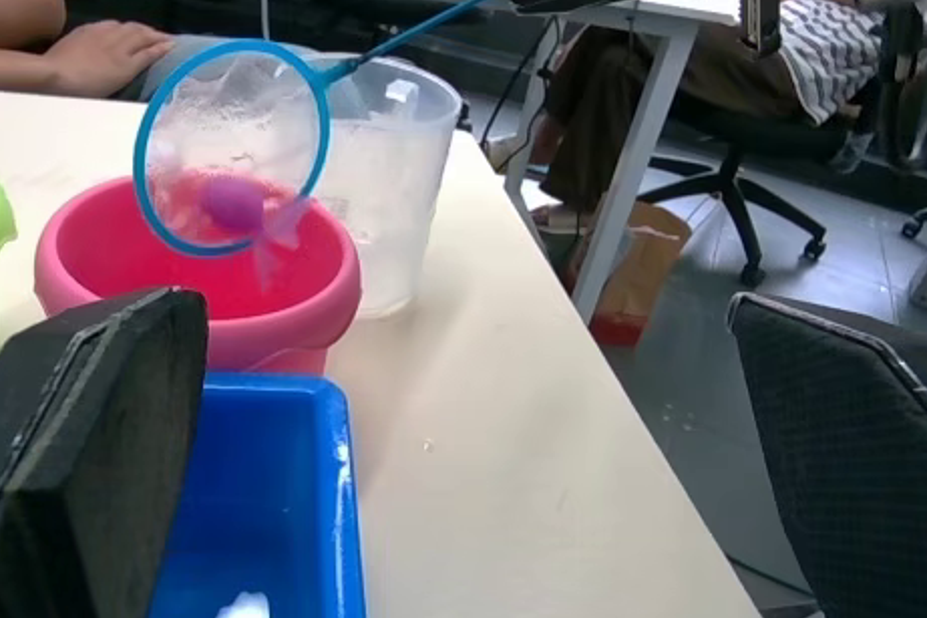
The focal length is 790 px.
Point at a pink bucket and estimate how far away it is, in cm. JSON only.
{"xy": [97, 250], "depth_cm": 29.8}
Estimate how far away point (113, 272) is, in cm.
30.6
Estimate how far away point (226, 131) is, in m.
0.29
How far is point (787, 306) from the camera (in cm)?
8.6
